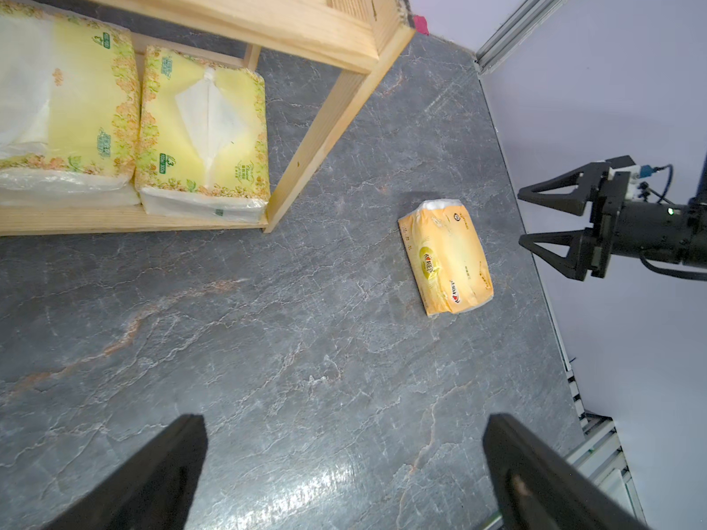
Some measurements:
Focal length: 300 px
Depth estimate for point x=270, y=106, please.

~34.9 centimeters.

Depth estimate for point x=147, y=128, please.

~21.2 centimeters.

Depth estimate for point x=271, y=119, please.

~34.6 centimeters.

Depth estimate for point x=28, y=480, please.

~18.8 centimeters.

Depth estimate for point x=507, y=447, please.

~8.5 centimeters.

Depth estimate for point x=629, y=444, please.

~54.7 centimeters.

